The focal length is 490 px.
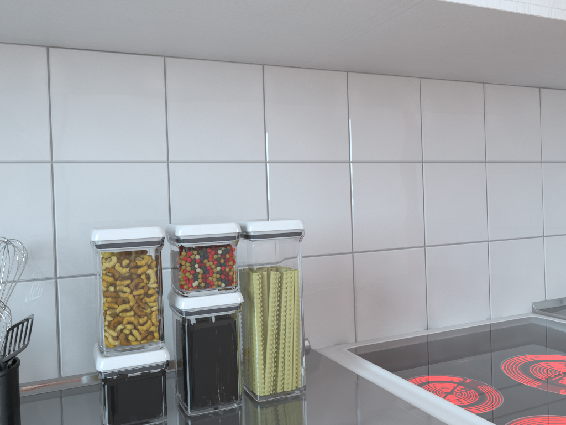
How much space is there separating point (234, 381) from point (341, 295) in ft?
1.22

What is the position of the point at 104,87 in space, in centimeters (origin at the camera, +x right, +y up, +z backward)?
(-27, 20, -82)

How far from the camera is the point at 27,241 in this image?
0.77m

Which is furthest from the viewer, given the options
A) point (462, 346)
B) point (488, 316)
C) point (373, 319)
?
point (488, 316)

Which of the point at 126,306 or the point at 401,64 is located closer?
the point at 126,306

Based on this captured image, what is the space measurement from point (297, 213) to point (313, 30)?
0.35 metres

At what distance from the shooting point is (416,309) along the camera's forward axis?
1.07 m

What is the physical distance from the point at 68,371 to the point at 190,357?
10.4 inches

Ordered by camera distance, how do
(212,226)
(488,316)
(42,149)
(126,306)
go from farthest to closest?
(488,316) → (42,149) → (212,226) → (126,306)

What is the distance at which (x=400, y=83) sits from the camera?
1.05 meters

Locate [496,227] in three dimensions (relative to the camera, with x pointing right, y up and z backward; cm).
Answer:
(54, -5, -116)

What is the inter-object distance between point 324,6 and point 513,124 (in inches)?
29.0

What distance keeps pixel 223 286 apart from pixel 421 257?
22.1 inches

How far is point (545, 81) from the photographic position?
1.15m

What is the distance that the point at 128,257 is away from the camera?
24.8 inches

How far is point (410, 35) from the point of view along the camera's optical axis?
0.79m

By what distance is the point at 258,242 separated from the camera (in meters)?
0.70

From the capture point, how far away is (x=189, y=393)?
66 cm

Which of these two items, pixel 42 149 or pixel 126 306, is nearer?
pixel 126 306

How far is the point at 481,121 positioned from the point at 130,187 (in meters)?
0.81

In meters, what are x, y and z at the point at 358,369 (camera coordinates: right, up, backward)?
(0.15, -0.28, -0.84)

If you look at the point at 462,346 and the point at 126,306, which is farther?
the point at 462,346

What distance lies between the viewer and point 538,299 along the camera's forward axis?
1.22m
